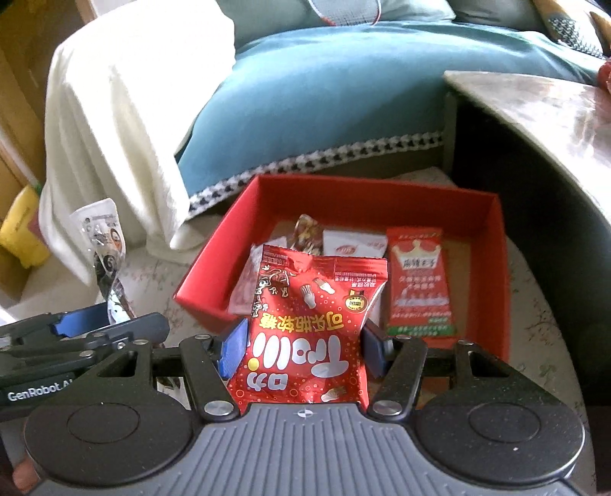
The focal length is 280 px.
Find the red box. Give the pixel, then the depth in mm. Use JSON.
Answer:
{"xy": [496, 267], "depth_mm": 206}

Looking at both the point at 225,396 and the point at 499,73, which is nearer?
the point at 225,396

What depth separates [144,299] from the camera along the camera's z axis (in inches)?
13.77

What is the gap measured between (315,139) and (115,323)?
28.2cm

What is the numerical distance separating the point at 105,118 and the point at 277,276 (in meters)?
0.292

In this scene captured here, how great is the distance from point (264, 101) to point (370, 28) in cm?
46.5

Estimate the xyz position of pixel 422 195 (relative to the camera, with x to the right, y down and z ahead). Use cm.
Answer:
(12.2, -6.4, 27.1)

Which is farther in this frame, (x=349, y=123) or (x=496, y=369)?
(x=349, y=123)

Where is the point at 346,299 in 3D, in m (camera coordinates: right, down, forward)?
(0.020, 0.019, 0.131)

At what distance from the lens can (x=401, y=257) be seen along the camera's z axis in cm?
27.2

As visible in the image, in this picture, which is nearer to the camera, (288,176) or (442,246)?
(442,246)

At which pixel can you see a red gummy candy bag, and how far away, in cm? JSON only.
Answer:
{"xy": [305, 336], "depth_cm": 12.7}

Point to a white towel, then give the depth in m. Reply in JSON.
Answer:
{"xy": [126, 115], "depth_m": 0.255}

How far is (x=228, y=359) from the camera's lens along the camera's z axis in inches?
4.06

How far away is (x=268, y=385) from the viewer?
117 millimetres

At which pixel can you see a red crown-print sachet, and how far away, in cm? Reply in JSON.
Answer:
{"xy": [418, 282], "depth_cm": 25.1}

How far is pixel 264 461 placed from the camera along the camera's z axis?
42 mm

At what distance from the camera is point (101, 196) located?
1.107 ft

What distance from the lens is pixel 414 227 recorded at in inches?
11.95

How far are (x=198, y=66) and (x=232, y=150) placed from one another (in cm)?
19.4

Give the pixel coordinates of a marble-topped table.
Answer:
(553, 111)

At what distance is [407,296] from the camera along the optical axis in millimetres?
246

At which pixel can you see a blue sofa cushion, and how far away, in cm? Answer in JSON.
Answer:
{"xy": [324, 95], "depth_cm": 29.6}
